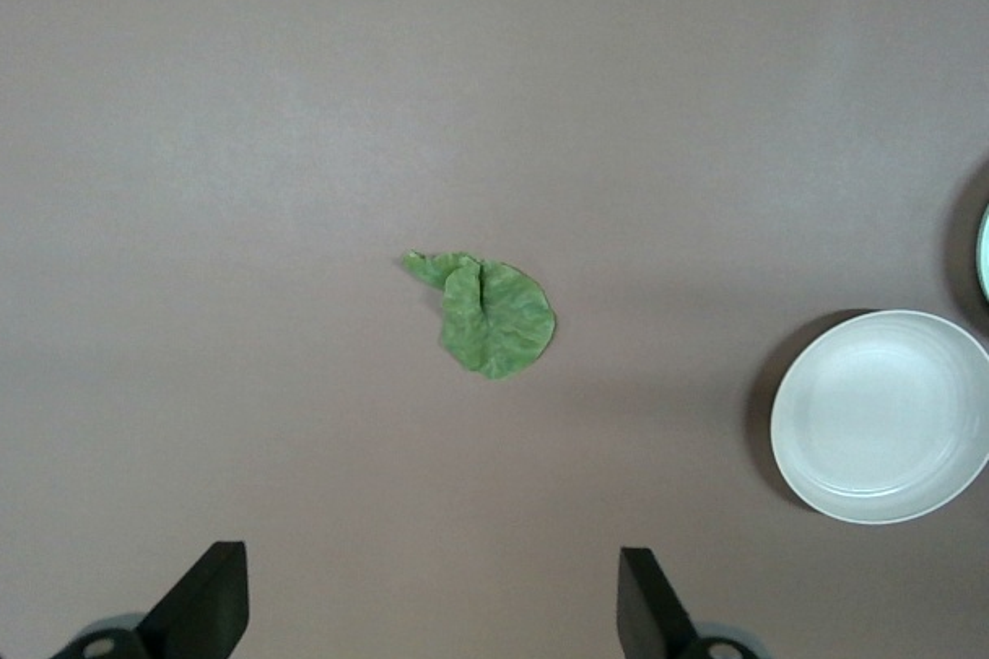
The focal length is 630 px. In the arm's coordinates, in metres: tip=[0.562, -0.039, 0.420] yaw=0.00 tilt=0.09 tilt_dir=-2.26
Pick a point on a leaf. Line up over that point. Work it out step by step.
Leaf: pixel (498, 318)
Spot straight below the gripper: (488, 337)
Offset right in the image ≈ 0.010 m
Offset up in the image ≈ 0.018 m
Image right, in the arm's axes = (cos(yaw), sin(yaw)) = (cos(0.00), sin(0.00)) = (1.000, 0.000)
Image up, in the arm's axes = (-sin(yaw), cos(yaw)) = (0.000, 1.000)
Move = offset right * image right + offset up * image up = 0.010 * (1.000, 0.000) + 0.018 * (0.000, 1.000) = (0.010, 0.018) m
Goal = tip + move = (0.562, -0.039) + (0.010, 0.018) = (0.572, -0.021) m
Length of the move = sqrt(0.010^2 + 0.018^2) = 0.021 m
Lined up to begin with (within 0.02 m)? 0.021 >= 0.02, so no
